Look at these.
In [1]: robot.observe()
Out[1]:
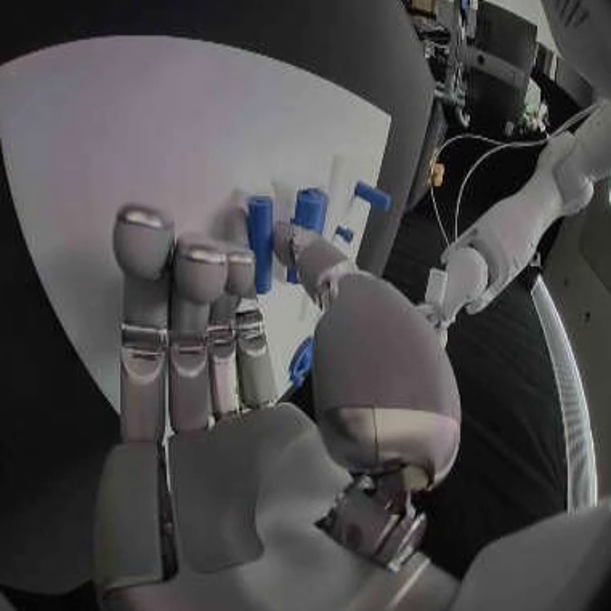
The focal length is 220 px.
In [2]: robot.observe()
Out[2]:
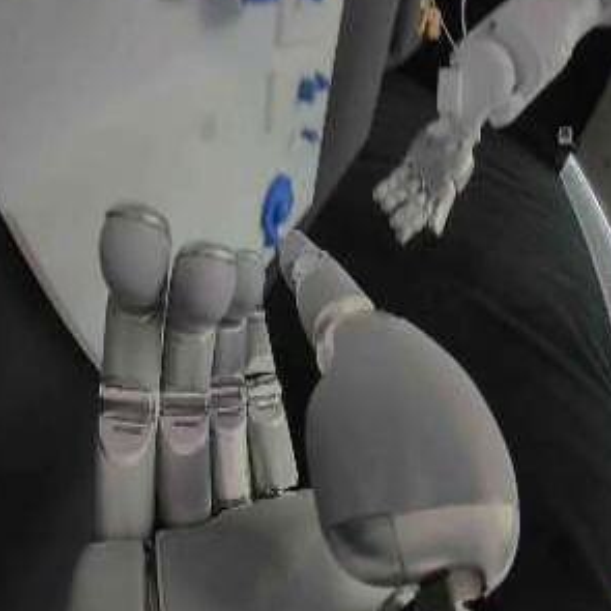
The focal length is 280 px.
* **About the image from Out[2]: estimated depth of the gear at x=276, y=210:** 0.321 m.
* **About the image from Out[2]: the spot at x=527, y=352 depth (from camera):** 0.995 m.
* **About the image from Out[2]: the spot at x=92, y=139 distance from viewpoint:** 0.097 m.
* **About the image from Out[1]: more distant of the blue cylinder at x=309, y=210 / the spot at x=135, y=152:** The blue cylinder at x=309, y=210.
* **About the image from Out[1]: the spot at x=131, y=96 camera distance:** 0.050 m.
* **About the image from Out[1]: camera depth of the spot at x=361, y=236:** 0.363 m.
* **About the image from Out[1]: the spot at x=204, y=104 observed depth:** 0.077 m.
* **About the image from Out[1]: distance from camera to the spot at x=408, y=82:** 0.270 m.
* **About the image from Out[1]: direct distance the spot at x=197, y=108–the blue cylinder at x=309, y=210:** 0.091 m.
